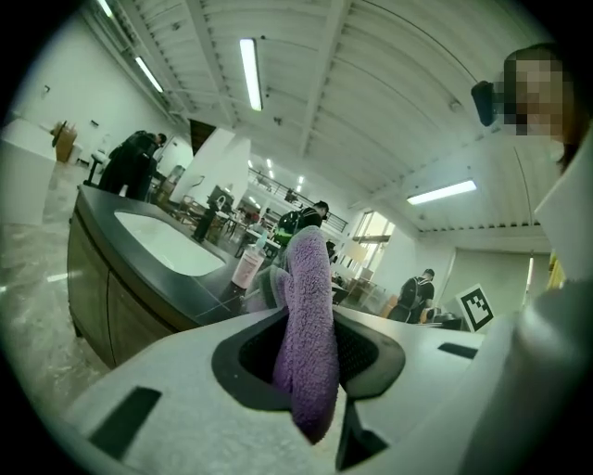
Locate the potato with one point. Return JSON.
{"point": null}
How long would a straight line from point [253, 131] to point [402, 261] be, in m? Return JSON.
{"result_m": 5.39}
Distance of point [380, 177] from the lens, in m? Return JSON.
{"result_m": 2.55}
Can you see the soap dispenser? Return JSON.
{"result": true}
